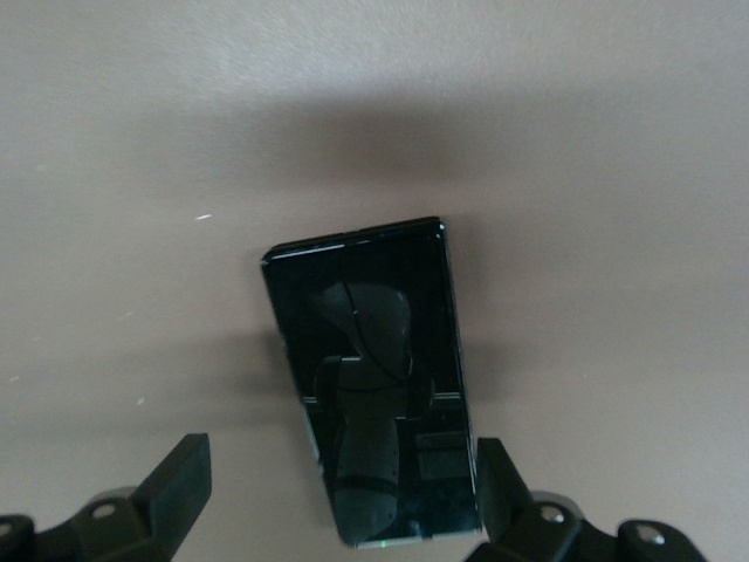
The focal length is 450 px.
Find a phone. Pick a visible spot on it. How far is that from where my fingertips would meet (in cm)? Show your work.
Where the fingertips would meet: pixel (347, 447), depth ≈ 16.4 cm
Phone: pixel (363, 299), depth ≈ 17.7 cm
Ahead = object depth − fingertip depth = 17.7 − 16.4 = 1.3 cm
Right of the fingertips ≈ 0.5 cm
Down from the fingertips ≈ -5.3 cm
Straight-line distance = √(ahead² + right² + down²) = √(1.3² + 0.5² + (-5.3)²) = 5.5 cm
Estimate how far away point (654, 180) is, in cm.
17.1
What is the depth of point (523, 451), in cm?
22.0
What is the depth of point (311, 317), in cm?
18.0
